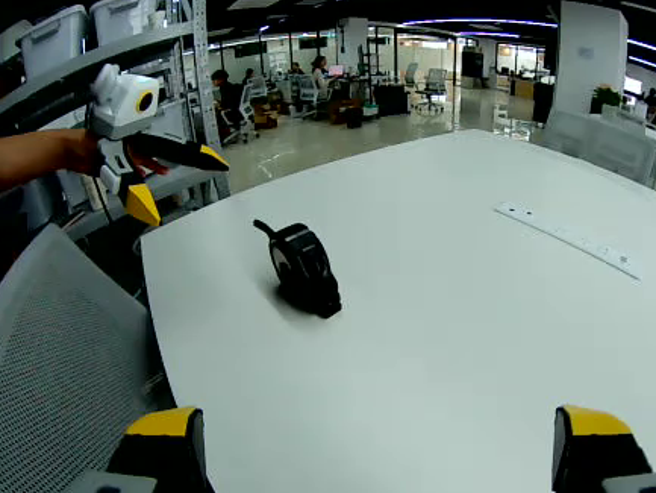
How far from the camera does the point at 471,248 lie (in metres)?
0.439

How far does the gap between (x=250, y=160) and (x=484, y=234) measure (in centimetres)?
346.6

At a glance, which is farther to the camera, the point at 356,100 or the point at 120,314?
the point at 356,100

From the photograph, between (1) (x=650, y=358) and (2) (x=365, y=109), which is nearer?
(1) (x=650, y=358)

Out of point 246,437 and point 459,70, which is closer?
point 246,437

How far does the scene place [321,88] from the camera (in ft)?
16.120

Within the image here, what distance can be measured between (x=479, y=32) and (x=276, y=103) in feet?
13.513

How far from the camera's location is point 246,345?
0.337 meters

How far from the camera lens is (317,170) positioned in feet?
2.569

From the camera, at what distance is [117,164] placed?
0.291 metres

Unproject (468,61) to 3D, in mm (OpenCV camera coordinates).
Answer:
(2493, -3572, 4910)

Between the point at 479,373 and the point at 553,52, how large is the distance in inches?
248.32

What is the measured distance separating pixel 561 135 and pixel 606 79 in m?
4.690

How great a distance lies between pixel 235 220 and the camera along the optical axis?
0.600 m

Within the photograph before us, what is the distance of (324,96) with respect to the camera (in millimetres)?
4959

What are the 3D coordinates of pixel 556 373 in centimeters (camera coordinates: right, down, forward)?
(22.3, 12.7, 24.0)

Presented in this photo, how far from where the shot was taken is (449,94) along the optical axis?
16.440ft

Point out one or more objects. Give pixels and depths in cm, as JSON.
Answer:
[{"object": "tape measure", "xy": [305, 266], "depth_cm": 35.0}]
